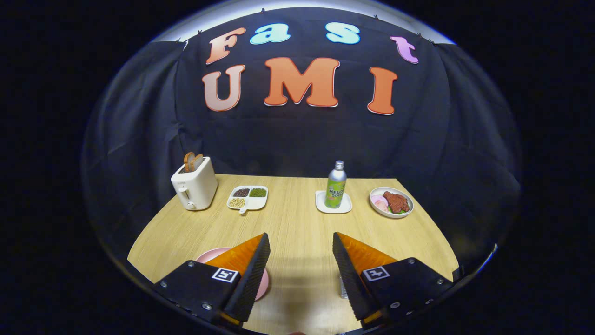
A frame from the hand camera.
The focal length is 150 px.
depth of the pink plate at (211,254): 0.294 meters
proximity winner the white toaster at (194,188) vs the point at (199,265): the point at (199,265)
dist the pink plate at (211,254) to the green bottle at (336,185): 0.437 meters
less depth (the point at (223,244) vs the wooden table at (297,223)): the point at (223,244)
